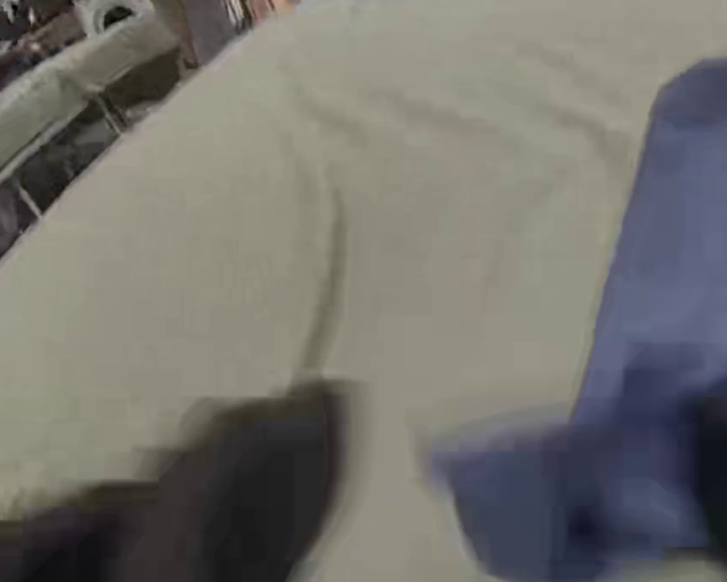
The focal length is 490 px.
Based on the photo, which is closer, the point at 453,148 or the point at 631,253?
the point at 631,253

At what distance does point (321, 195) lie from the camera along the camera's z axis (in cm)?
39.5

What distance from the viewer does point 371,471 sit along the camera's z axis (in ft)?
0.739

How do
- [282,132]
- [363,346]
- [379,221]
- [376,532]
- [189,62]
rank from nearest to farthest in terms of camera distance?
[376,532] < [363,346] < [379,221] < [282,132] < [189,62]

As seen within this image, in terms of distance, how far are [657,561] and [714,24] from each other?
0.547 m

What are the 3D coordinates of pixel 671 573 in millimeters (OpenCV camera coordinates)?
(102, 116, 142)

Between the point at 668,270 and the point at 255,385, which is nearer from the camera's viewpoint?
the point at 668,270

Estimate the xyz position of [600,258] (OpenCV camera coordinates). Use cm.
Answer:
(13.1, -1.5, 25.0)

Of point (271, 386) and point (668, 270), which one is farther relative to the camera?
point (271, 386)

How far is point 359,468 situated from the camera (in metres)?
0.229

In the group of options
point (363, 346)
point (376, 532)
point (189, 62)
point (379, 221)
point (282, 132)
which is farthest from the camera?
point (189, 62)

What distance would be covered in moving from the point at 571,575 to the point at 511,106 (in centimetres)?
36.5

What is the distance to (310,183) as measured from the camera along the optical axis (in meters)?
0.417

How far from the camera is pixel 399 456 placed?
0.737ft

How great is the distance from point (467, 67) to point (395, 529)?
45.3 centimetres

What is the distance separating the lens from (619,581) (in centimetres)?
14.9

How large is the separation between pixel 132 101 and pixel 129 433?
2.086 meters

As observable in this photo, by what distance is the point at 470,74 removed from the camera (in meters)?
0.462

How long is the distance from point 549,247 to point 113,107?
6.871ft

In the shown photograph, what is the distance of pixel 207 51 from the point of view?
2.302 metres

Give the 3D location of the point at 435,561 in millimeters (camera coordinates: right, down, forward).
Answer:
(22, 114, 187)

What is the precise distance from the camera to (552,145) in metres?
0.332

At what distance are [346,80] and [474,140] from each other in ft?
0.845
